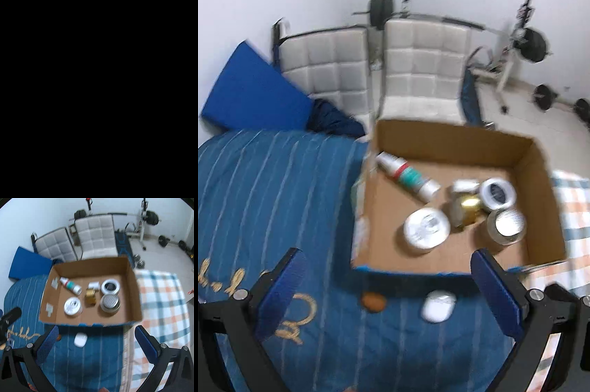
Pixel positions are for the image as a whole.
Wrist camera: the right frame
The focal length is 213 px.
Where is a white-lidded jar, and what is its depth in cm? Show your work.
Position in the image: (426, 230)
Edges: (416, 210), (435, 246)
Span in the image = sqrt((435 - 416)^2 + (246 - 210)^2) = 41 px
Actual span: about 6.5 cm
Distance from the camera = focal length * actual span / span in the image = 213 * 6.5 / 41 = 33.8 cm
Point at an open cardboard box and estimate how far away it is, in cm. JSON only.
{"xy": [455, 137], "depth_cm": 37.2}
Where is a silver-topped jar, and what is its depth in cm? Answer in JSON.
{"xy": [507, 227], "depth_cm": 31.0}
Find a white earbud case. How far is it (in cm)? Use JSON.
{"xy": [437, 306], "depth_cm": 29.4}
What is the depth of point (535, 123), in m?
1.58
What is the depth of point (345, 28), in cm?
63.3
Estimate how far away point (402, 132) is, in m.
0.37
